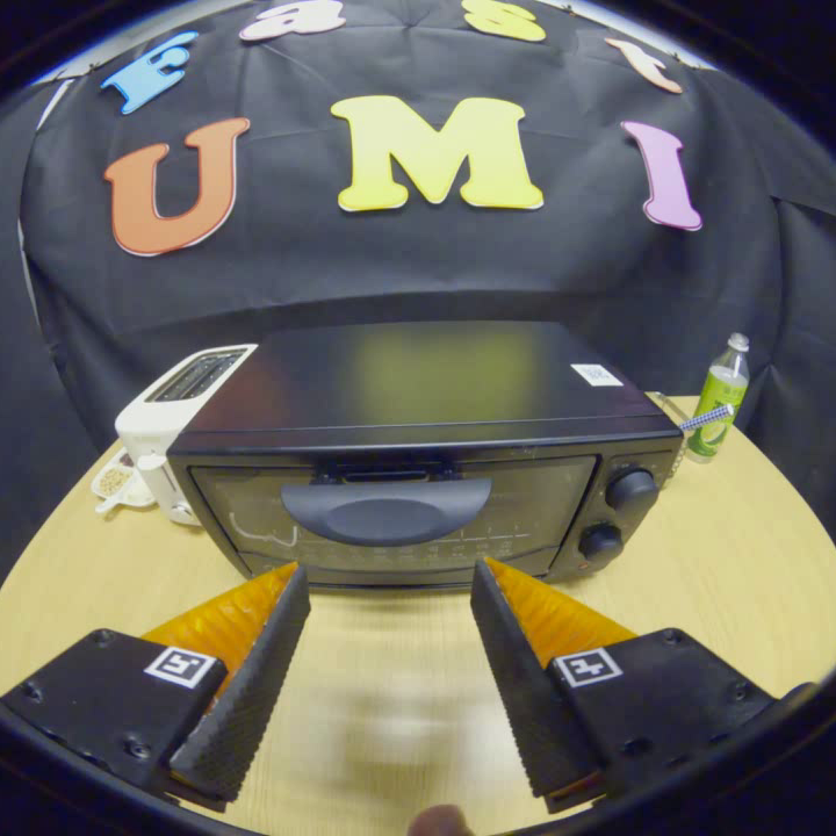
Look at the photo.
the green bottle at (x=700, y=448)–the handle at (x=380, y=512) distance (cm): 46.6
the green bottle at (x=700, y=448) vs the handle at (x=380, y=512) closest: handle
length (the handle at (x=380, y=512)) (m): 0.094
